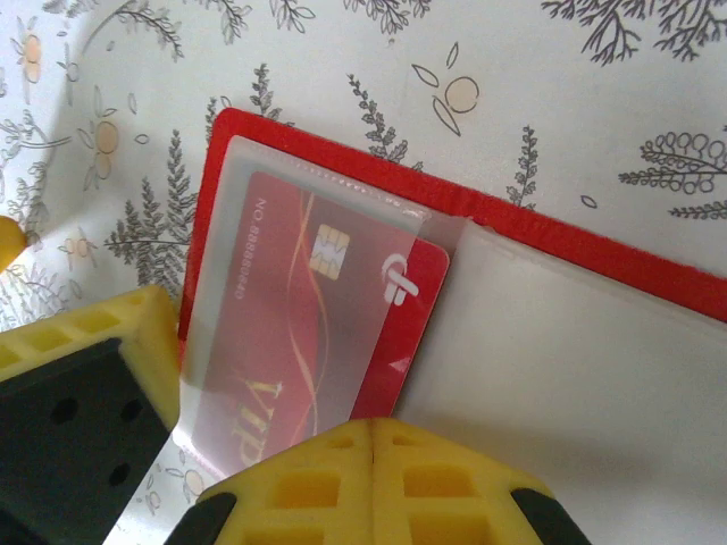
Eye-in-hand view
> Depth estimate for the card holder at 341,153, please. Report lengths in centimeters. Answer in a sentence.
It's 10.5cm away.
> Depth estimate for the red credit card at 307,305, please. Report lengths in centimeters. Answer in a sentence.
It's 11.0cm away.
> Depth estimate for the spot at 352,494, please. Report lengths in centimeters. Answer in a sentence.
It's 6.3cm away.
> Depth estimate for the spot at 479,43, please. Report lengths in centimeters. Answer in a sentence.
It's 8.9cm away.
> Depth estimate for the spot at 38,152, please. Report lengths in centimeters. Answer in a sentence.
It's 17.6cm away.
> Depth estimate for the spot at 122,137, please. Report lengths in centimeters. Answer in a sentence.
It's 14.8cm away.
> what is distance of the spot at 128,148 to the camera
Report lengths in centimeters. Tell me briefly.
Close to 14.7cm.
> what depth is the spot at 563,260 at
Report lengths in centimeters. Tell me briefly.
About 8.4cm from the camera.
